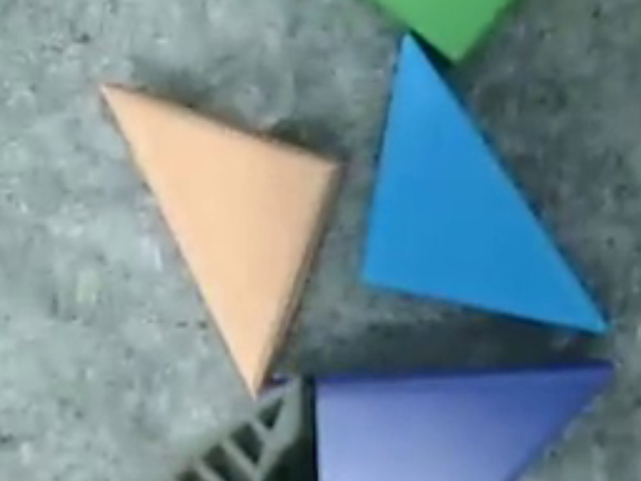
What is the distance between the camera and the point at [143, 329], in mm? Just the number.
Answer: 153
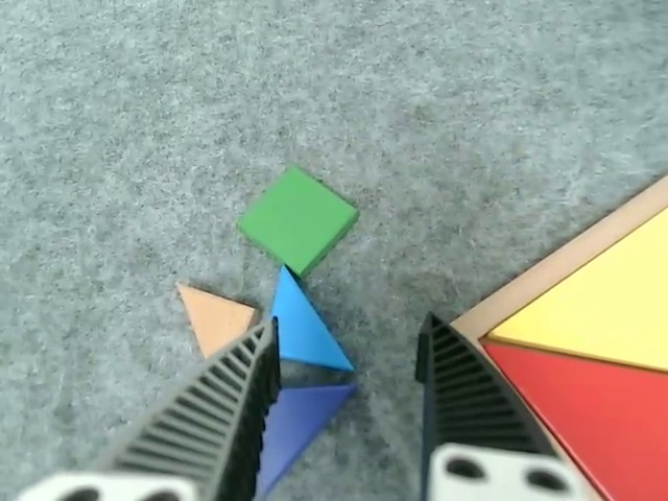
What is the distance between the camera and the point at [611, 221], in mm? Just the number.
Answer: 172
